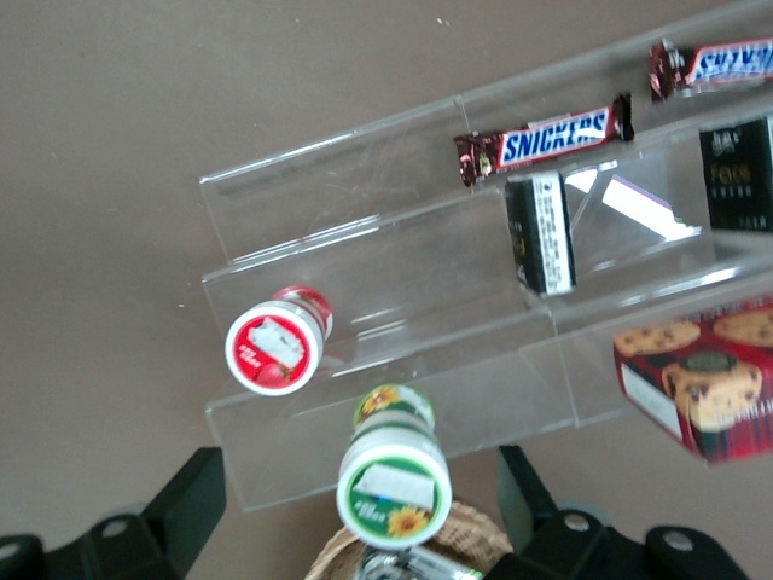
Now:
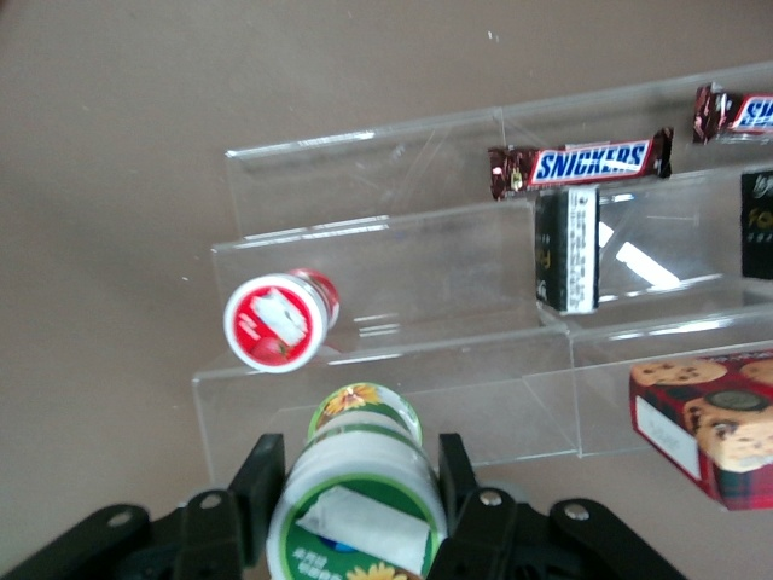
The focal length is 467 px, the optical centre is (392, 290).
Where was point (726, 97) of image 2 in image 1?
[678, 53]
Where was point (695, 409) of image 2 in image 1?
[671, 376]
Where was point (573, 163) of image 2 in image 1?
[537, 141]
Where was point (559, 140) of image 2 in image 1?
[522, 118]
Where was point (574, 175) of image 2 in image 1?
[540, 152]
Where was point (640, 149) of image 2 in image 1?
[601, 117]
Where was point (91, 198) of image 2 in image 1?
[75, 243]
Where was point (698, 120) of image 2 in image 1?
[654, 79]
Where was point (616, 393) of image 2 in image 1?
[604, 360]
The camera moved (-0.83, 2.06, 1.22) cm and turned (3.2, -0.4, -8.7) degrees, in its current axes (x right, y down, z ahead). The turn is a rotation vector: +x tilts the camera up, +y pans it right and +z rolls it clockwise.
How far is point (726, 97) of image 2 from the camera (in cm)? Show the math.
Match in image 1: (678, 53)
Lens distortion: small
Corrected for the turn = (678, 53) rotated by (-3.2, 0.4, 8.7) degrees = (706, 129)
Parallax in y = 129 − 97 = 32 px
Pixels from centre = 129 − 290 = -161 px
Depth = (focal length × move down − pixels from centre × move ahead) ÷ parallax = (467 × 2.06 − (-161) × 1.22) ÷ 32 = (962.02 − (-196.42)) ÷ 32 = 1158.44 ÷ 32 = 36.2 cm
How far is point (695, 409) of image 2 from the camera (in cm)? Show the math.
Match in image 1: (671, 376)
Lens distortion: small
Corrected for the turn = (671, 376) rotated by (-3.2, 0.4, 8.7) degrees = (661, 446)
Parallax in y = 446 − 409 = 37 px
Pixels from centre = 446 − 290 = 156 px
Depth = (focal length × move down − pixels from centre × move ahead) ÷ parallax = (467 × 2.06 − 156 × 1.22) ÷ 37 = (962.02 − 190.32) ÷ 37 = 771.7 ÷ 37 = 20.9 cm
